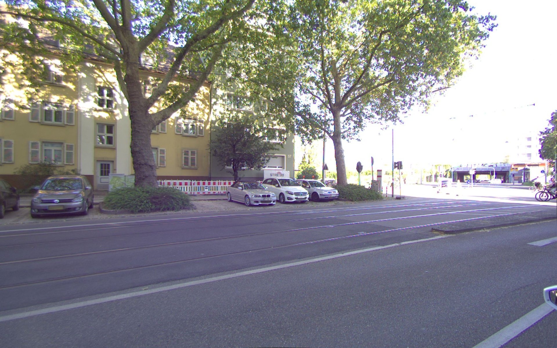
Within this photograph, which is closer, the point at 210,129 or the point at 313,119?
the point at 313,119

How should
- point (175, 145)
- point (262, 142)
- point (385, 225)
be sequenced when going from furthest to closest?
1. point (262, 142)
2. point (175, 145)
3. point (385, 225)

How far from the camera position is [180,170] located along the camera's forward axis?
26.6 meters

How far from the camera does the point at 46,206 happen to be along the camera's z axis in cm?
1056

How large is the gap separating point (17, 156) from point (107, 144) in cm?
562

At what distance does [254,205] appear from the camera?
15.5 m

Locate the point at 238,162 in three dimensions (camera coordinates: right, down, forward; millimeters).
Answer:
(-3857, -1174, 26429)

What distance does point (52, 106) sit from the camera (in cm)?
2163

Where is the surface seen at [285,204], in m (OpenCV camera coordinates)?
(0.30, 1.56, 16.39)

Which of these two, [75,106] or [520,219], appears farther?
[75,106]

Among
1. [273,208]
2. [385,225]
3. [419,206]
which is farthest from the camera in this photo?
[419,206]

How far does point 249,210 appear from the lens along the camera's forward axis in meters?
12.1

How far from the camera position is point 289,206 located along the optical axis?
50.0 ft

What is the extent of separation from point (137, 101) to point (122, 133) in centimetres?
1166

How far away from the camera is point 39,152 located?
21.1 meters

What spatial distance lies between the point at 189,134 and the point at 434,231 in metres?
23.8

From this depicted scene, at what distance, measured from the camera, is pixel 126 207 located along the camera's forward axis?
12.4 meters

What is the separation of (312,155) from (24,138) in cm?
5400

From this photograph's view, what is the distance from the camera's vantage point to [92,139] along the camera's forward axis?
2271cm

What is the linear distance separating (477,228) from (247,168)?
77.6ft

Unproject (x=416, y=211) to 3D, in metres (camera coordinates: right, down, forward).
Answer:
(5.68, 1.42, 11.93)

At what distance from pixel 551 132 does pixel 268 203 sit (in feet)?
179
